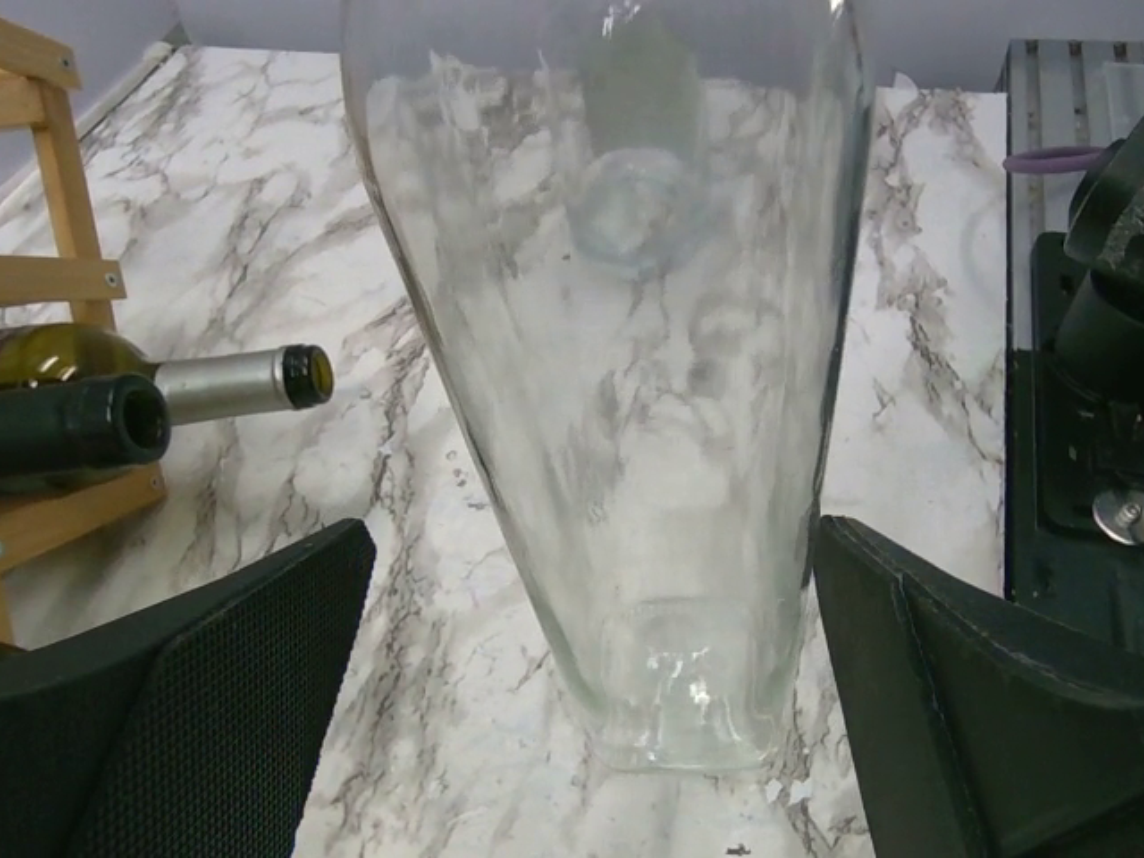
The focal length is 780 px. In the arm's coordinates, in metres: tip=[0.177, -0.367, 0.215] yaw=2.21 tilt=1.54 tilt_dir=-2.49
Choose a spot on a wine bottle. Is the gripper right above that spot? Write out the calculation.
Wine bottle: pixel (11, 358)
Where the gripper would land: (658, 793)
Offset right in the picture ≈ -0.260 m
Offset up in the picture ≈ 0.148 m
Picture right, in the arm's axes = (cos(yaw), sin(yaw)) = (cos(2.21), sin(2.21)) = (-0.597, 0.803)
Picture up, in the arm's axes = (-sin(yaw), cos(yaw)) = (-0.803, -0.597)
Move = offset right * picture right + offset up * picture up = -0.260 * (-0.597, 0.803) + 0.148 * (-0.803, -0.597) = (0.036, -0.297) m
New position = tip + move = (0.177, -0.367) + (0.036, -0.297) = (0.213, -0.664) m
Length of the move = sqrt(0.036^2 + (-0.297)^2) = 0.299 m
Lined up (within 0.02 m)? 0.299 >= 0.02, so no
